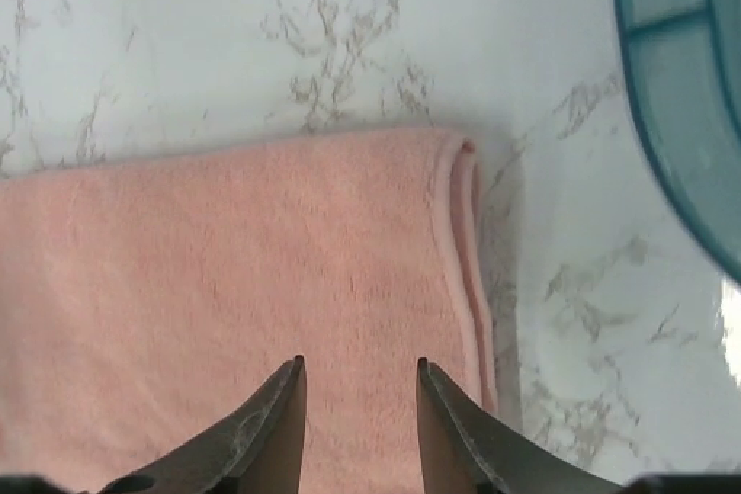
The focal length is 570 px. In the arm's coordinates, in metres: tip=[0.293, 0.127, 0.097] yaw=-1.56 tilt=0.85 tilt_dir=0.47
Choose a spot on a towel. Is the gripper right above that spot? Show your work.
Towel: pixel (122, 301)
Where the gripper would land: (444, 330)
Gap right in the picture ≈ -0.166 m
Gap up in the picture ≈ 0.003 m
Picture right, in the arm's axes = (cos(yaw), sin(yaw)) = (cos(-1.56), sin(-1.56)) = (0.011, -1.000)
Picture up, in the arm's axes = (-sin(yaw), cos(yaw)) = (1.000, 0.011)
Move = gap right × picture right + gap up × picture up = -0.166 × (0.011, -1.000) + 0.003 × (1.000, 0.011) = (0.001, 0.166) m
New position = tip + move = (0.293, 0.127) + (0.001, 0.166) = (0.294, 0.293) m
Distance to move = √(0.001² + 0.166²) = 0.166 m
Lined up (within 0.02 m)? 0.166 ≥ 0.02, so no
